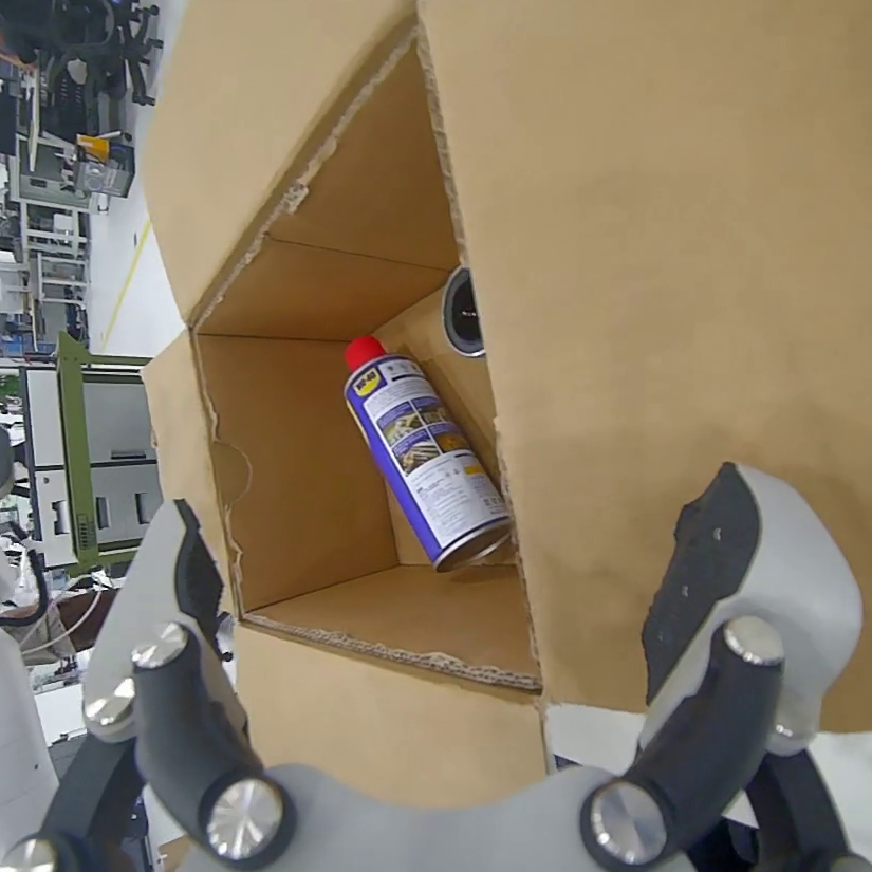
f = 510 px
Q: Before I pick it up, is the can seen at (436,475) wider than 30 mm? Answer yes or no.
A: yes
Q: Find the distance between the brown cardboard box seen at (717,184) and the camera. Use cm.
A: Roughly 11.6 cm.
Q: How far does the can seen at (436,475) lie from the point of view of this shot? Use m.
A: I'd estimate 0.339 m.
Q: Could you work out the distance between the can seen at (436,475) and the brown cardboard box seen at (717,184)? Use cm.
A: approx 24.6 cm
